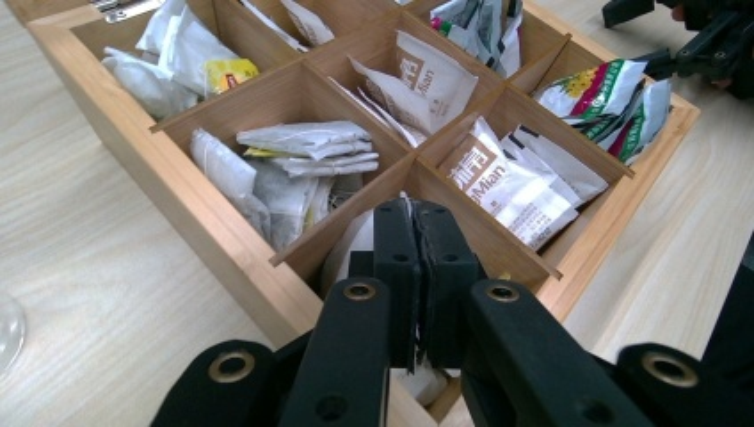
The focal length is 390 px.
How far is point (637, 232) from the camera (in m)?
0.253
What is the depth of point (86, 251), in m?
0.189
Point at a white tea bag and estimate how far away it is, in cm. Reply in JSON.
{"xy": [228, 173], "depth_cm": 14.0}
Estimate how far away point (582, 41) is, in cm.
22.0
